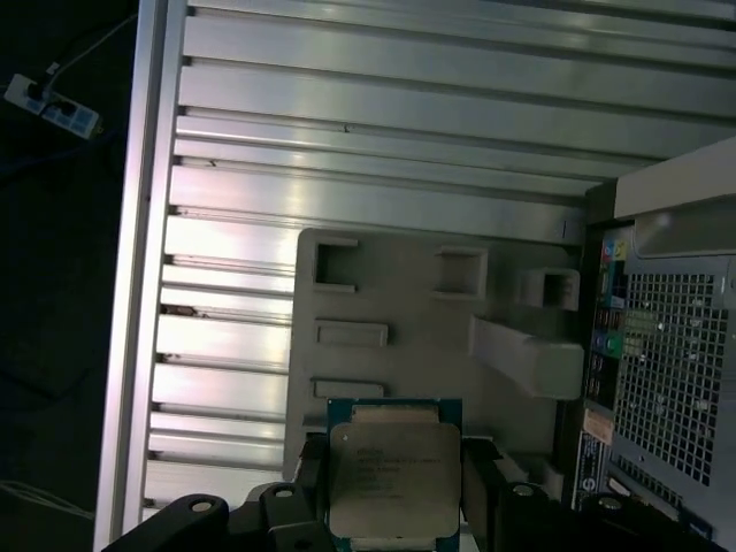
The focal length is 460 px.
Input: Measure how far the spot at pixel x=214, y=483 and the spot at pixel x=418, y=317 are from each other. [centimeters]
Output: Looks like 21.3 cm.
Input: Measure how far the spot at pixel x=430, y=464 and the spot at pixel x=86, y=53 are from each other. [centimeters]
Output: Looks like 139.7 cm.
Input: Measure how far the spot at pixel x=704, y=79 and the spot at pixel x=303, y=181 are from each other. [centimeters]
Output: Looks like 34.1 cm.
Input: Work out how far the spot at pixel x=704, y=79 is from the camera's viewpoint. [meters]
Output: It's roughly 0.373 m from the lens.
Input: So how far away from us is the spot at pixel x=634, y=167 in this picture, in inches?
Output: About 14.6 in.
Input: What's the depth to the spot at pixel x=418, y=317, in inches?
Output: Close to 14.2 in.
